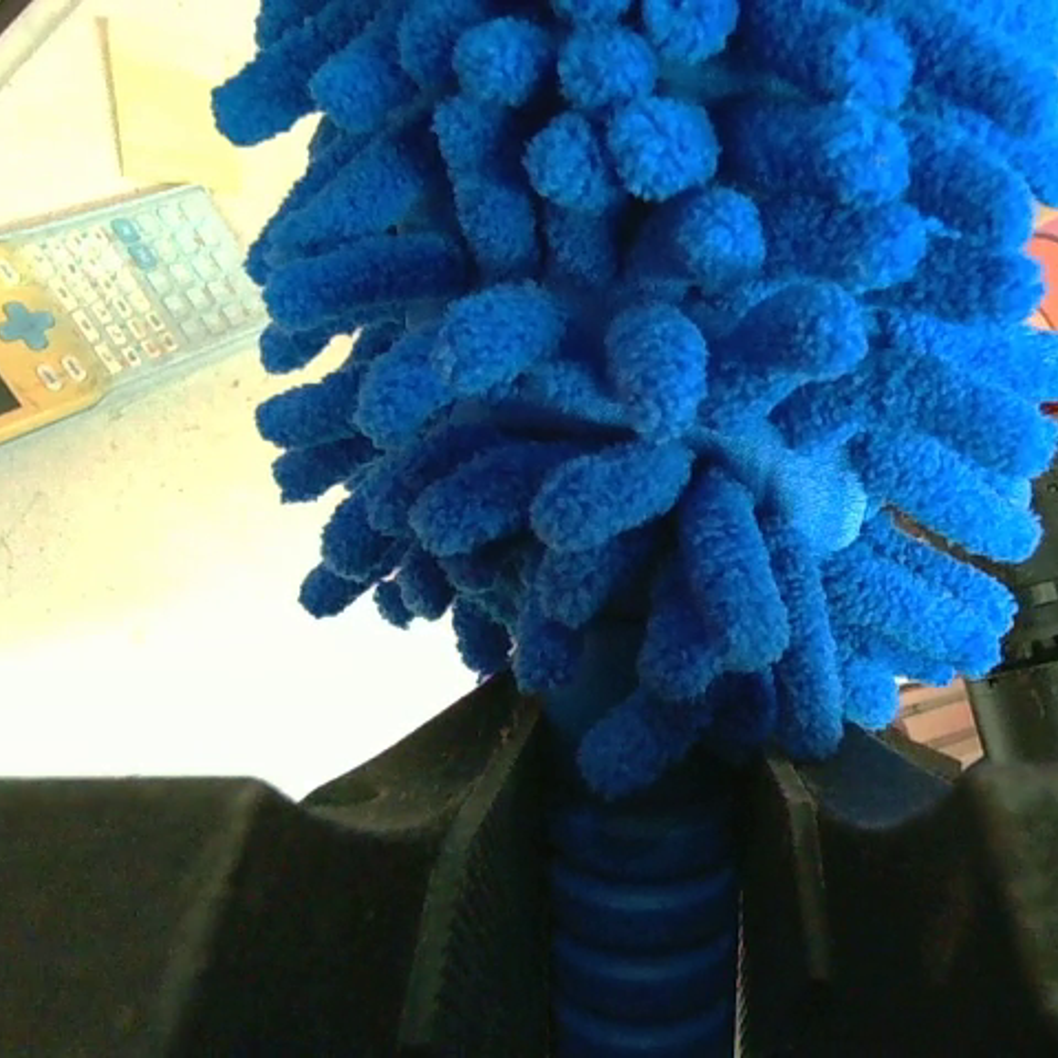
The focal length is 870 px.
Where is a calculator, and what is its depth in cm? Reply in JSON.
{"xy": [91, 307], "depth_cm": 37.7}
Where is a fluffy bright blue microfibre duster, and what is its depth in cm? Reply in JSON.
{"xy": [679, 274], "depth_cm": 8.6}
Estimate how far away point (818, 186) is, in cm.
8.2
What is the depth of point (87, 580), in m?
0.369
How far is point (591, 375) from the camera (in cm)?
9.0
